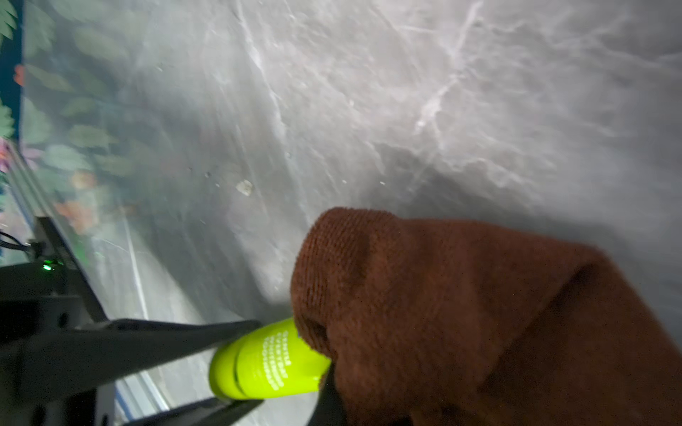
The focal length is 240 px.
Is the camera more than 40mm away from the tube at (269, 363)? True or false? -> true
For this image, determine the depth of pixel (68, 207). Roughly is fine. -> Somewhere near 261mm.
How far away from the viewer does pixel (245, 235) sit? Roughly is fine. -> Maybe 130mm.
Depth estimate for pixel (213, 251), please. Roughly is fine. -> The depth is 145mm.
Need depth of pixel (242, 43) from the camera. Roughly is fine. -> That's 119mm.
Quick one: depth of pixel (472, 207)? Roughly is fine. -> Maybe 78mm.
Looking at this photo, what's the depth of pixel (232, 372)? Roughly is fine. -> Pixel (232, 372) sits about 117mm away.
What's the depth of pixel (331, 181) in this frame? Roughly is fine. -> Looks like 102mm.
